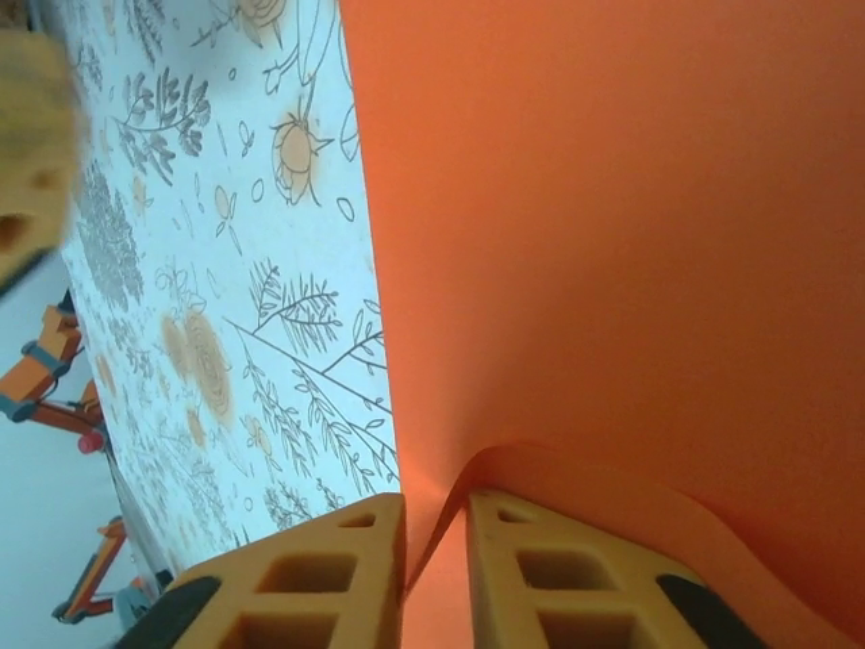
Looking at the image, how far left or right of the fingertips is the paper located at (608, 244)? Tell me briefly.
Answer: For the paper located at (608, 244): 0.020 meters right.
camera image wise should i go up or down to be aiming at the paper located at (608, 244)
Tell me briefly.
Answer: Looks like up.
